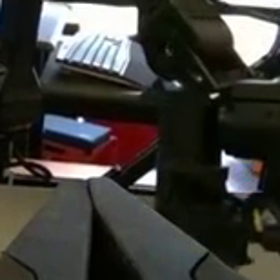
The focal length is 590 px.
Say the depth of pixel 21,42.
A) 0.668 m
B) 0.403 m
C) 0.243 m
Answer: A)
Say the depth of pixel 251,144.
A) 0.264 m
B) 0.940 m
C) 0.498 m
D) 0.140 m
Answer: C)
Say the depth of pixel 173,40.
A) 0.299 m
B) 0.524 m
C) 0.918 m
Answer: B)
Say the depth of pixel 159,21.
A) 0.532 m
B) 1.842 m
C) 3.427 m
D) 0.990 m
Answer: A)
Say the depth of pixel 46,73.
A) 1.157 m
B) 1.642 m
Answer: A)
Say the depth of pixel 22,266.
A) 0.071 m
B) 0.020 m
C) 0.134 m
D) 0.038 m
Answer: A)
